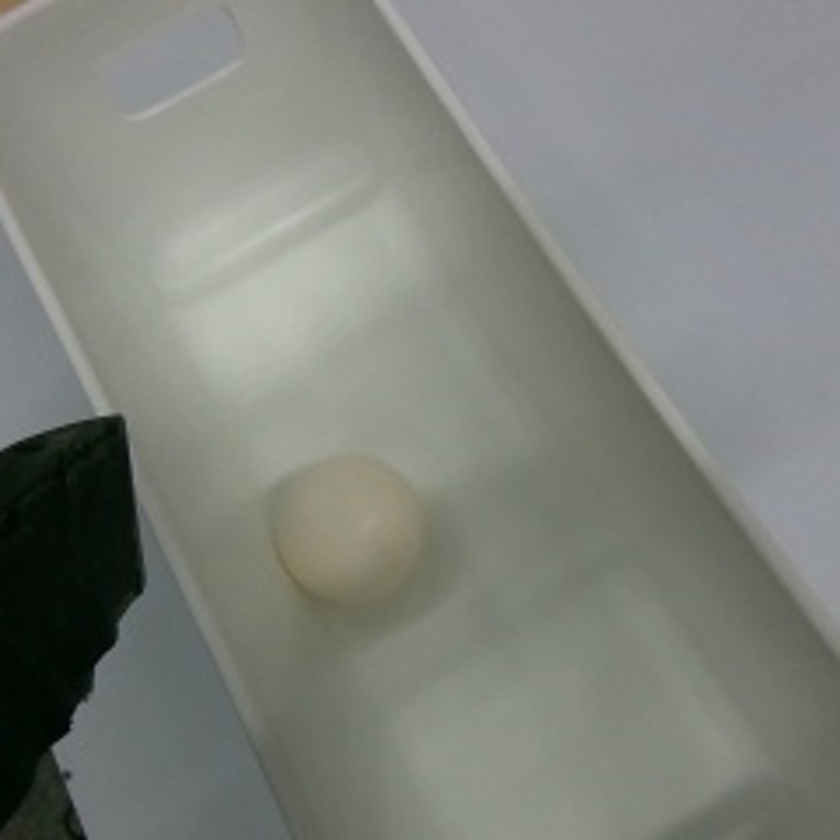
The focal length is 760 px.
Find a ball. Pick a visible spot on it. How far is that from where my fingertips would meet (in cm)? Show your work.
Where the fingertips would meet: at (505, 470), depth ≈ 11.4 cm
Ball: at (344, 526), depth ≈ 22.1 cm
Forward = object depth - fingertip depth = 22.1 - 11.4 = 10.7 cm
Right of the fingertips ≈ -3.8 cm
Down from the fingertips ≈ 2.3 cm
Straight-line distance = √(forward² + right² + down²) = √(10.7² + (-3.8)² + 2.3²) = 11.6 cm
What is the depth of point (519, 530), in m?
0.229
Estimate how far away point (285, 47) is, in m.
0.218
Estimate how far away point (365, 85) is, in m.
0.216
